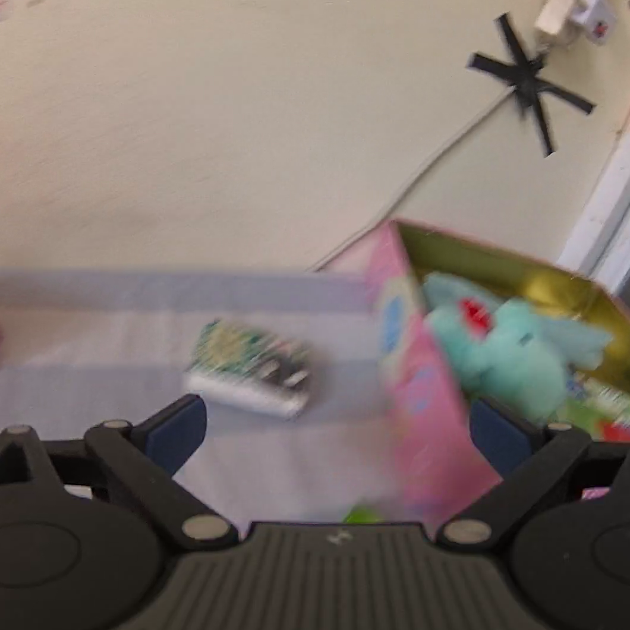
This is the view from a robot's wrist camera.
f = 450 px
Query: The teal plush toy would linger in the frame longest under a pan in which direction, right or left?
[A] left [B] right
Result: [B] right
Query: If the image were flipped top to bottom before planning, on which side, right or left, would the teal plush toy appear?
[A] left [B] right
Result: [B] right
